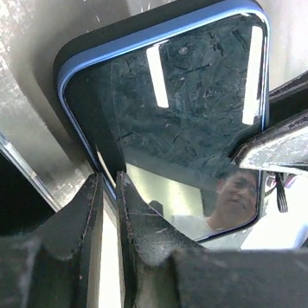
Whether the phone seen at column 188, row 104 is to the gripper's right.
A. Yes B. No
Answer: A
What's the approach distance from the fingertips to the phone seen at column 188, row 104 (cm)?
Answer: 1.1 centimeters.
